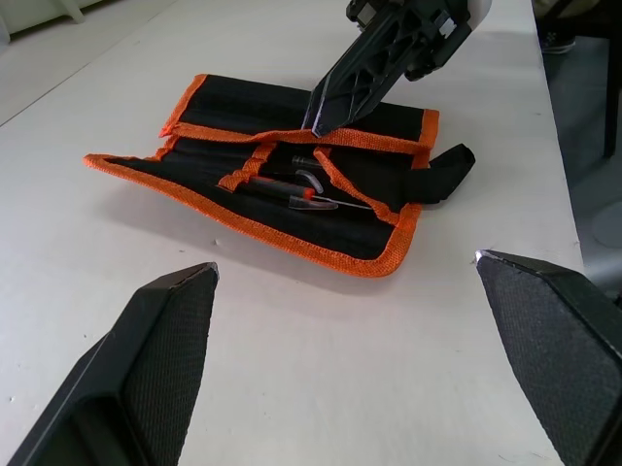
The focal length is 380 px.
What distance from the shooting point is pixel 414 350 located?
131 millimetres

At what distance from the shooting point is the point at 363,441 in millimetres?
113

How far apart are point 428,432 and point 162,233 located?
131mm

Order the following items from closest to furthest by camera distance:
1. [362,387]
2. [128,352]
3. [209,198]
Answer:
1. [128,352]
2. [362,387]
3. [209,198]

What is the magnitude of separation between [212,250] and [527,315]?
0.397 ft

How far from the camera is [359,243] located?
165 millimetres

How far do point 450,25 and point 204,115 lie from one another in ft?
0.47

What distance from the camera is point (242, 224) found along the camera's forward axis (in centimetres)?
17.0

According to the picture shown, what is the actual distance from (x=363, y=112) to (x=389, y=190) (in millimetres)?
44

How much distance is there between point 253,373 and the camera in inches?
5.01

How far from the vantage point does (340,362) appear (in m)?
0.13

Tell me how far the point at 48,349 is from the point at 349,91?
0.17 m

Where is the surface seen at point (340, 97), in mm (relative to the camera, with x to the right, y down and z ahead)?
(16, -67, 189)

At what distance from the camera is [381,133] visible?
0.637ft

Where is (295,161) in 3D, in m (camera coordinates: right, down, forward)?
(-0.007, -0.036, 0.196)

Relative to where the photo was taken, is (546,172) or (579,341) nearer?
(579,341)

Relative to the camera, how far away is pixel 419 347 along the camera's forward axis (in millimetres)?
132

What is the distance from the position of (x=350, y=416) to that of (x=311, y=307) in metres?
0.04

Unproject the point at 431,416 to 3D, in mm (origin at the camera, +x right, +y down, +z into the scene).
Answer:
(38, 57, 117)

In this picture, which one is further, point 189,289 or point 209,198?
point 209,198

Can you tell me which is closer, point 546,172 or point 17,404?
point 17,404

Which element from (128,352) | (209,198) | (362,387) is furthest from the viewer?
(209,198)

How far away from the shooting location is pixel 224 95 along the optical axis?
232 millimetres
